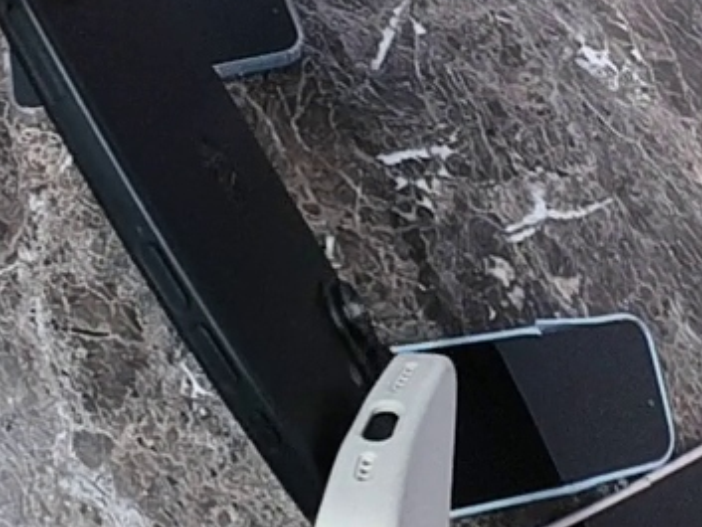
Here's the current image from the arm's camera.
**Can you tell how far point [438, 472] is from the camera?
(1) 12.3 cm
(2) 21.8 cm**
1

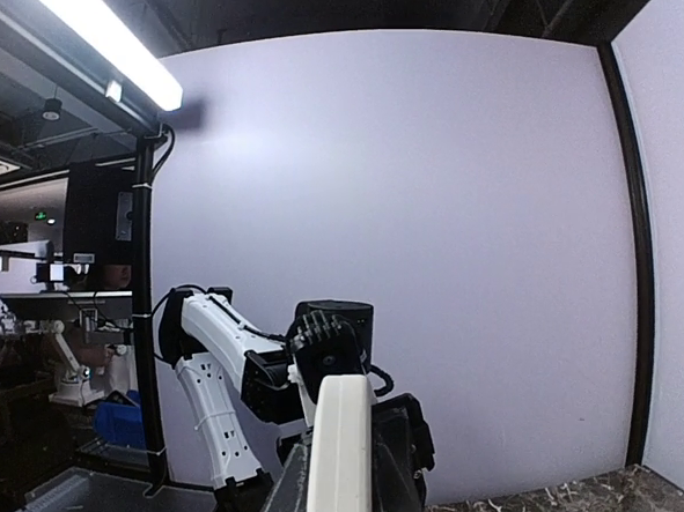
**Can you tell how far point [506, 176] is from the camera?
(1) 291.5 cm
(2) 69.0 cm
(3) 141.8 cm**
2

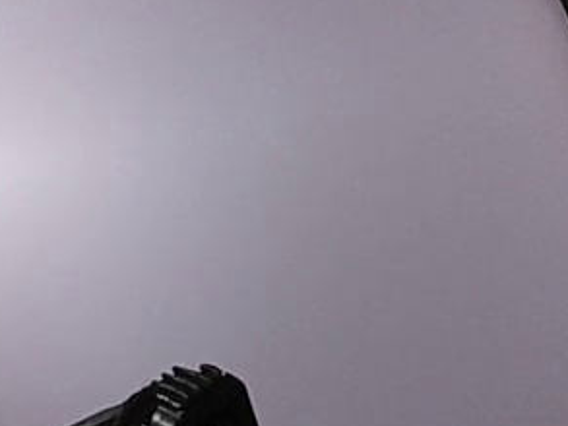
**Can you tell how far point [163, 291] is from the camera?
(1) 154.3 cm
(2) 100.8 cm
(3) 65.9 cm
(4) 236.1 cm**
3

